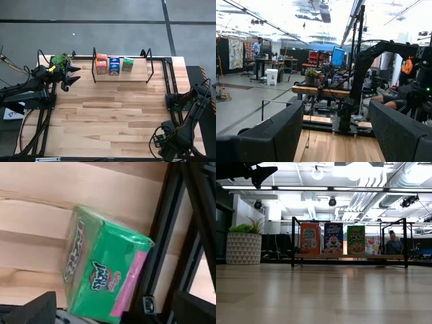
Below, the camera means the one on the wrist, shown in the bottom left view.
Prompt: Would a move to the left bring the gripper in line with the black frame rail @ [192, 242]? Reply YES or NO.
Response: NO

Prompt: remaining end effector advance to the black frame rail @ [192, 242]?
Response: approximately 17.9 cm

